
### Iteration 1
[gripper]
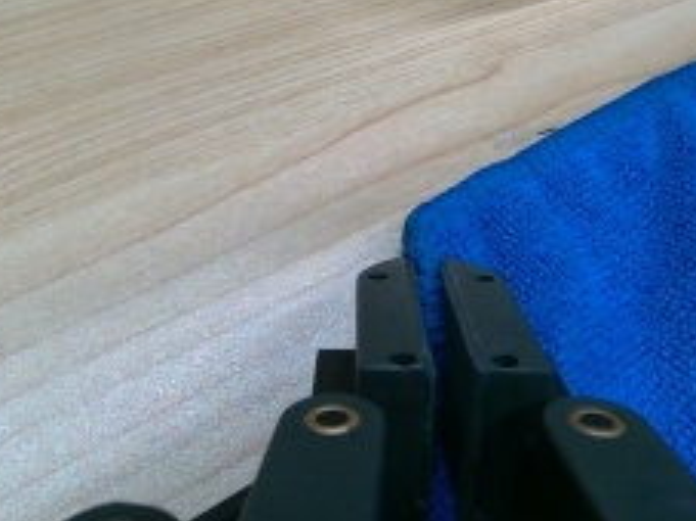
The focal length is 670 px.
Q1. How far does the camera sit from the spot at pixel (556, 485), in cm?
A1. 6.6

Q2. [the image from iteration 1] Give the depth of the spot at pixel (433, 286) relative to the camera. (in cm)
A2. 10.5


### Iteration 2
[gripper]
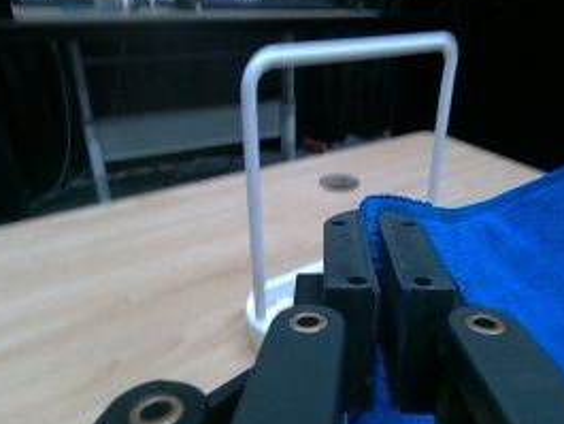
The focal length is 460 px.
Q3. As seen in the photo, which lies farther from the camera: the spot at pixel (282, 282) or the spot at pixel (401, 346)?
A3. spot at pixel (282, 282)

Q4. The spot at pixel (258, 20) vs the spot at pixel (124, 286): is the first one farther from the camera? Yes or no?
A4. Yes.


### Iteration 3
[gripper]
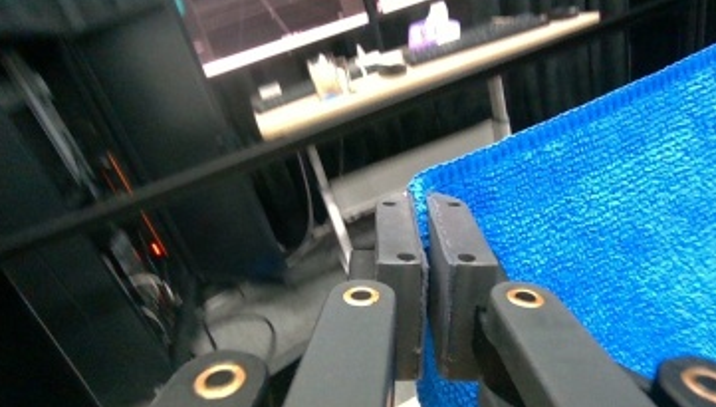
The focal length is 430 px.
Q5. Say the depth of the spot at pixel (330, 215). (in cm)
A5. 159.6

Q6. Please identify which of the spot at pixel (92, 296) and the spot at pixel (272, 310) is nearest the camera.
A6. spot at pixel (92, 296)

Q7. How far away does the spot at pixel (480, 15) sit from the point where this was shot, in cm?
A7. 196.3

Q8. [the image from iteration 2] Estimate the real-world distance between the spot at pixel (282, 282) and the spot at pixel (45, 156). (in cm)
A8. 183.6

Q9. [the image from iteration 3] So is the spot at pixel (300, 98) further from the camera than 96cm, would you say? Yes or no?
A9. Yes.

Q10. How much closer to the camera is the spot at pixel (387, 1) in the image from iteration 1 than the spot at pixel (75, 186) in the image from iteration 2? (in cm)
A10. 182.6

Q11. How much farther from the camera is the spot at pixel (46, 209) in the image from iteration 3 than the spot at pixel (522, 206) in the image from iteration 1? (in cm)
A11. 98.8

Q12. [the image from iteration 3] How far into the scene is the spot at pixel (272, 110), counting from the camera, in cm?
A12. 126.0

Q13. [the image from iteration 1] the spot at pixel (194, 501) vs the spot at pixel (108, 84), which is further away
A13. spot at pixel (108, 84)

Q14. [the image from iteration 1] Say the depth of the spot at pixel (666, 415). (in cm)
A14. 9.5

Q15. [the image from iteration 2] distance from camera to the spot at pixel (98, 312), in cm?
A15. 35.7

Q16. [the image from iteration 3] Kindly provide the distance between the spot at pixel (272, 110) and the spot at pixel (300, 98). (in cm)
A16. 9.0

